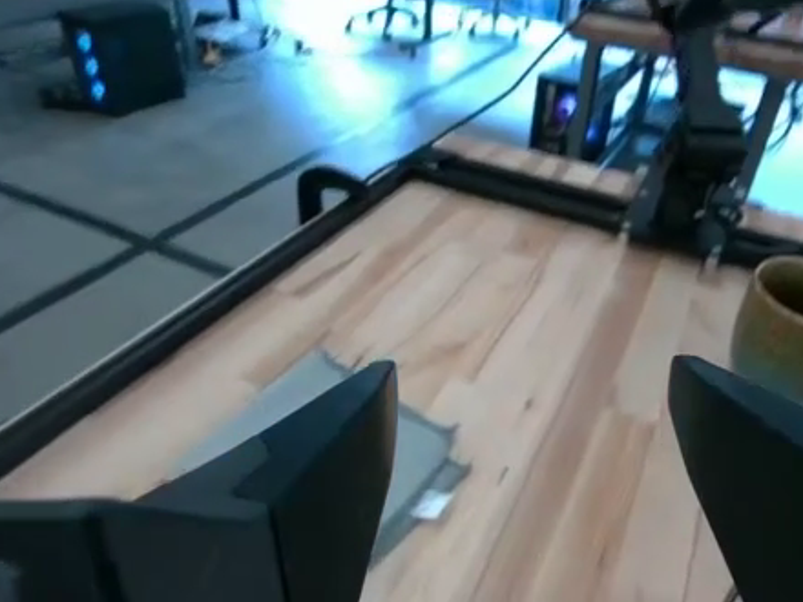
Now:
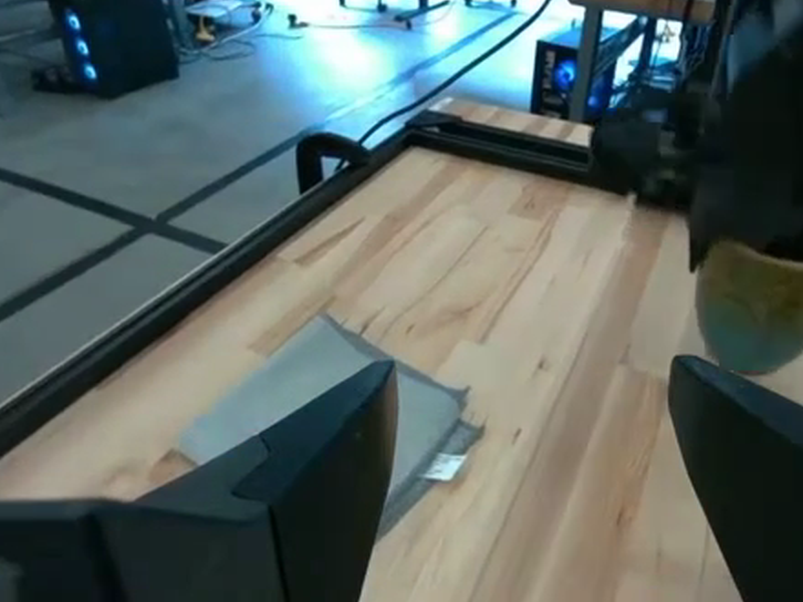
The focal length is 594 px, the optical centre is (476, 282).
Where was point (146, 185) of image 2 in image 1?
[147, 203]
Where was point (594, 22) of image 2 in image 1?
[593, 58]
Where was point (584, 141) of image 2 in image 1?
[579, 180]
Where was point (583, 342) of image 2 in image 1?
[571, 382]
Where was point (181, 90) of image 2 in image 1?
[186, 111]
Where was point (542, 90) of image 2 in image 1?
[542, 123]
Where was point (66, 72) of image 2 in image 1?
[74, 90]
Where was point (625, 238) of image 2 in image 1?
[615, 279]
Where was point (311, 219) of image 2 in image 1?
[309, 251]
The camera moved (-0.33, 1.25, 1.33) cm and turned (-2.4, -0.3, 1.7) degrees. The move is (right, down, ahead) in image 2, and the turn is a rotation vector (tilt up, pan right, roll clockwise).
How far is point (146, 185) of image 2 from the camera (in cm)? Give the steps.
Same point in image 1: (147, 203)
Lens distortion: small
Corrected for the turn = (147, 203) rotated by (2.4, 0.3, -1.7) degrees = (146, 188)
Disparity in y = 188 − 185 = 3 px, too small to triangulate
Estimated depth ≈ 252.0 cm
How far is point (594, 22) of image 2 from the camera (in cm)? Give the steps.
Same point in image 1: (593, 58)
Lens distortion: small
Corrected for the turn = (593, 58) rotated by (2.4, 0.3, -1.7) degrees = (591, 25)
Disparity in x = 591 − 594 = -3 px, too small to triangulate
Estimated depth ≈ 201.0 cm
